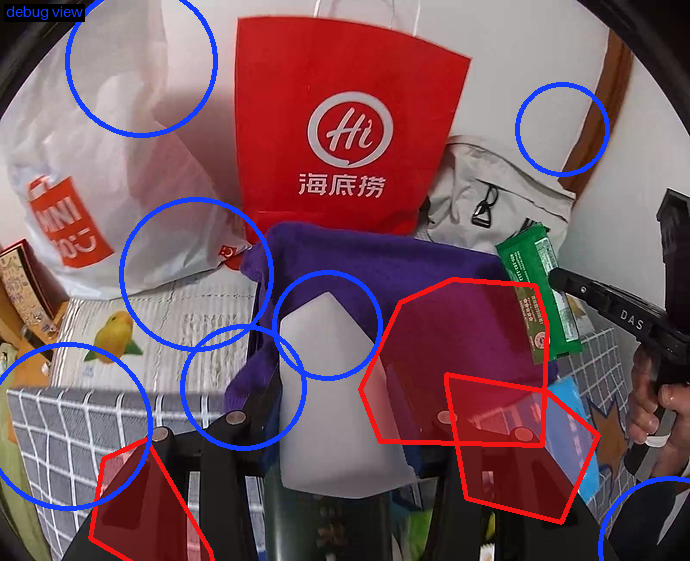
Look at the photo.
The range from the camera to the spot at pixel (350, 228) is 12.9 in.
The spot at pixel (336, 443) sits 2.9 in from the camera.
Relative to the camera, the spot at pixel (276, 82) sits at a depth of 6.7 in.
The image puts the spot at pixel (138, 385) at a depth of 7.5 in.
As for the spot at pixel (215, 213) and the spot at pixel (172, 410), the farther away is the spot at pixel (215, 213).
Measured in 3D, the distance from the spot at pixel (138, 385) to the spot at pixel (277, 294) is 6.8 in.
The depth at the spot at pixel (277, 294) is 10.1 in.
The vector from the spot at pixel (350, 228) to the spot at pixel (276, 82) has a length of 7.8 in.
